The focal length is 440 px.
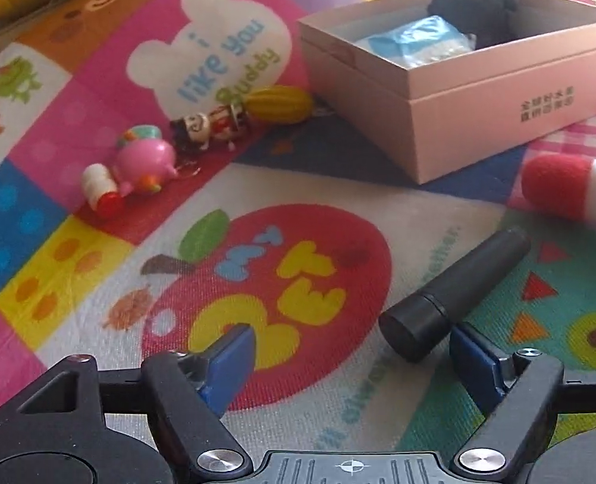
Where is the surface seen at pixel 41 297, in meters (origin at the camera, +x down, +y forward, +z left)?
(0.038, 0.264, 0.174)

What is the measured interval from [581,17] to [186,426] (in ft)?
1.218

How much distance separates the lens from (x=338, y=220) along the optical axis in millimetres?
241

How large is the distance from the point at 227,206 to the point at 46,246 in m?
0.157

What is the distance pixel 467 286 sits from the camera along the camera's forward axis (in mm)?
159

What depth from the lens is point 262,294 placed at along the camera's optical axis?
0.696 feet

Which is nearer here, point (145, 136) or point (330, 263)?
point (330, 263)

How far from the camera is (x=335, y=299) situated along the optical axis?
0.198m

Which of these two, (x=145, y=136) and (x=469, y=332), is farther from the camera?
(x=145, y=136)

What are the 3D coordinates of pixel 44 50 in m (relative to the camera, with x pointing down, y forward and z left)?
(-0.186, 0.366, 0.261)

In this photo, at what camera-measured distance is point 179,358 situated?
4.14 inches

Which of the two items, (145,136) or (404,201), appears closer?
(404,201)

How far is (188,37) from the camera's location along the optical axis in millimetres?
382

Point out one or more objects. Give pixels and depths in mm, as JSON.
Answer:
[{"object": "mat", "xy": [51, 247], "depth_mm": 306}, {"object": "black cylinder", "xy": [453, 294], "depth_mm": 155}]

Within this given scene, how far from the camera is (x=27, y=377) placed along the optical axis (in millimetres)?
209

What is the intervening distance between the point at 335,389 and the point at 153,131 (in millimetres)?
261

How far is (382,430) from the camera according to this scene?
0.144 m

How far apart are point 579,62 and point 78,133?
39.4 centimetres
